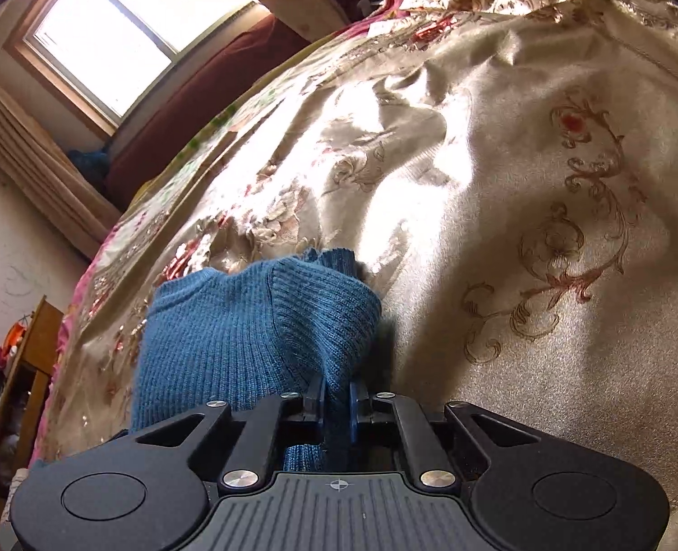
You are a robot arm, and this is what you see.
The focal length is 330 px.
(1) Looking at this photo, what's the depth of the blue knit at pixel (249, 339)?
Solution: 17.6 centimetres
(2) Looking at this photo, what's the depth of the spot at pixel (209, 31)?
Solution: 159.9 centimetres
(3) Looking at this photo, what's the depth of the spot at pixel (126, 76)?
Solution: 174.4 centimetres
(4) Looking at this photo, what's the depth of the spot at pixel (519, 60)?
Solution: 22.9 centimetres
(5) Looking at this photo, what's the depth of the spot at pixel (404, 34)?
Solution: 51.5 centimetres
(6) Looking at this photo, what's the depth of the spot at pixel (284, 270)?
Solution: 18.3 centimetres
